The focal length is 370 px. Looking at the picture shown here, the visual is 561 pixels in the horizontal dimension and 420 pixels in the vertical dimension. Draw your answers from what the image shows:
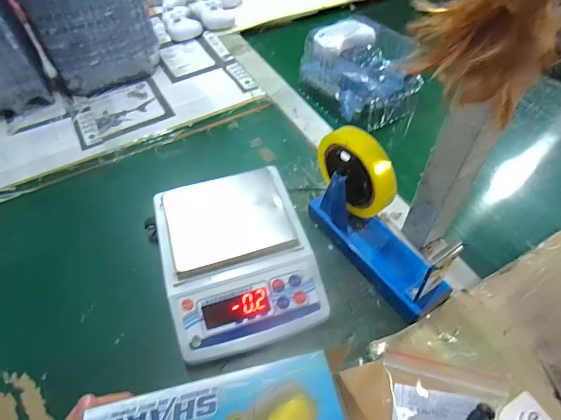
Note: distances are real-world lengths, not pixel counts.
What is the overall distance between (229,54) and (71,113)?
338mm

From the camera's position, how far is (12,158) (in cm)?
62.7

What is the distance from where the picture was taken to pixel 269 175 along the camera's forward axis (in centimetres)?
50.7

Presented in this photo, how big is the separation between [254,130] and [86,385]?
0.450 m

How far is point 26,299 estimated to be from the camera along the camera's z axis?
1.538ft

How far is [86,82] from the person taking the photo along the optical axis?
2.368ft

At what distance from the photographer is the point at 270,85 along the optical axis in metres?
0.742

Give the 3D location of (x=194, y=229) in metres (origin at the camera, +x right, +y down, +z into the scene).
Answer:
(-0.103, 0.023, 0.450)

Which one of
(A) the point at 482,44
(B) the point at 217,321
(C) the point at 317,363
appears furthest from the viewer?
(B) the point at 217,321

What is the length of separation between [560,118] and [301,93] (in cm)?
47.9

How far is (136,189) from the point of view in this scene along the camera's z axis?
0.581 metres

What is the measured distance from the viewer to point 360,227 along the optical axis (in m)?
0.491

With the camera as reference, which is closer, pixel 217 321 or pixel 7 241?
pixel 217 321

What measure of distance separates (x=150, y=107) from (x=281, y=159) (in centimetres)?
28.5

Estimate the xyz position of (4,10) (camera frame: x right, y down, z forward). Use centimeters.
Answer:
(-44.4, -32.1, 59.9)

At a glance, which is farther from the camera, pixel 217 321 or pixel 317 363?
pixel 217 321

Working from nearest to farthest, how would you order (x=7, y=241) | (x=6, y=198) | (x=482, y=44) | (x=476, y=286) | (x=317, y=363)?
1. (x=482, y=44)
2. (x=317, y=363)
3. (x=476, y=286)
4. (x=7, y=241)
5. (x=6, y=198)

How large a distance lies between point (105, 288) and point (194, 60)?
1.753 ft

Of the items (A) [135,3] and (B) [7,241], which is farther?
(A) [135,3]

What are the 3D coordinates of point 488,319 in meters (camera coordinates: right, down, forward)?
(0.244, 0.129, 0.438)

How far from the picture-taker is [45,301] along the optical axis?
47.0 centimetres

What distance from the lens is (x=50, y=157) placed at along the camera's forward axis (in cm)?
62.9

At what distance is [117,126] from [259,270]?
430 mm
